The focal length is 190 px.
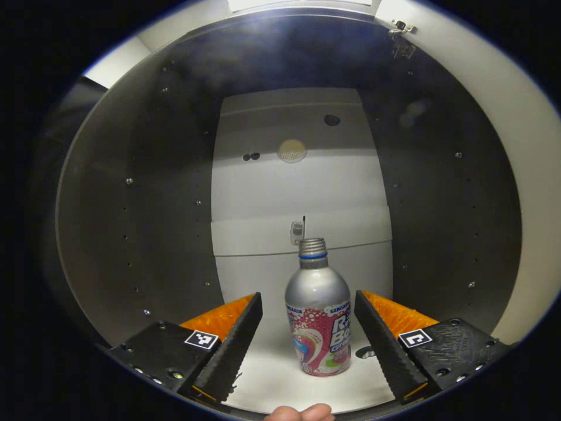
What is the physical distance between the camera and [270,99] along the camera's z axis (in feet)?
1.300

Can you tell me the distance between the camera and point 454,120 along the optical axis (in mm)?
108

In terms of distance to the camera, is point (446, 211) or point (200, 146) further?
point (200, 146)

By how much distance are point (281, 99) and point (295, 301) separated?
474mm

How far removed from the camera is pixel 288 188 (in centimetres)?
35.9

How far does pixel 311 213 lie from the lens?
0.347 metres

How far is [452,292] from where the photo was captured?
128 mm

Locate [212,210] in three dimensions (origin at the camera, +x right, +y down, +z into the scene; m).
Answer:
(-0.141, -0.001, 0.368)

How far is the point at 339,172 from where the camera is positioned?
35.5cm

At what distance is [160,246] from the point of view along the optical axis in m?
0.208

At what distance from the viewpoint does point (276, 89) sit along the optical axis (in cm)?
40.1

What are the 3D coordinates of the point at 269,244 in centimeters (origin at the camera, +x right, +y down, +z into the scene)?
(-2.2, 7.1, 34.5)

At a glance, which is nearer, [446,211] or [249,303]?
[249,303]

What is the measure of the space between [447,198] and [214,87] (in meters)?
0.518

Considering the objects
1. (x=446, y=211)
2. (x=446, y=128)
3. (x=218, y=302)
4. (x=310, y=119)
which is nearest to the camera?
(x=446, y=128)

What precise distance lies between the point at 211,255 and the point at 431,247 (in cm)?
37.5

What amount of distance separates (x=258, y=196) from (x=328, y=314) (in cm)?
27.7

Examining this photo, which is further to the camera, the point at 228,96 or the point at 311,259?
the point at 228,96

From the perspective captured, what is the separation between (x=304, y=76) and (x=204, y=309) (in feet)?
1.950

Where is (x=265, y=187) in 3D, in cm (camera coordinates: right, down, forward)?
(-3.1, -5.1, 36.3)

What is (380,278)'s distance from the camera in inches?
12.45

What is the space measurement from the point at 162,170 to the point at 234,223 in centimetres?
18.0

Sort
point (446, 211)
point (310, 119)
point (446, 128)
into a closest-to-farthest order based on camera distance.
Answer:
point (446, 128)
point (446, 211)
point (310, 119)
